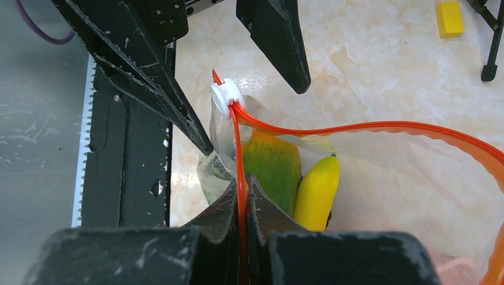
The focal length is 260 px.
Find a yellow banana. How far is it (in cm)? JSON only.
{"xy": [317, 188], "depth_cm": 22.1}
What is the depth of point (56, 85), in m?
0.379
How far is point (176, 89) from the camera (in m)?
0.121
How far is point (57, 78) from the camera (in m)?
0.381
